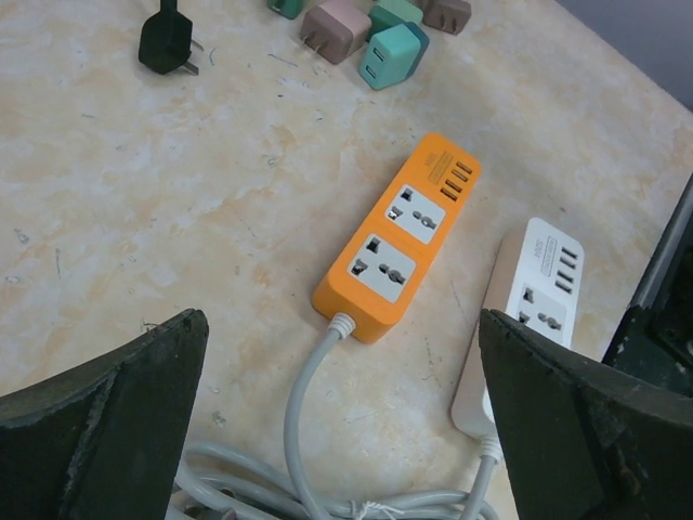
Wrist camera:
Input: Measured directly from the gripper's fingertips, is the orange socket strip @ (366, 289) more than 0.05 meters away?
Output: Yes.
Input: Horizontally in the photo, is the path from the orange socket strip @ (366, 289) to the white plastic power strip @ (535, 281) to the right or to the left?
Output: Right.
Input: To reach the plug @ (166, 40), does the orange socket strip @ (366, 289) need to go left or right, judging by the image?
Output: Left.
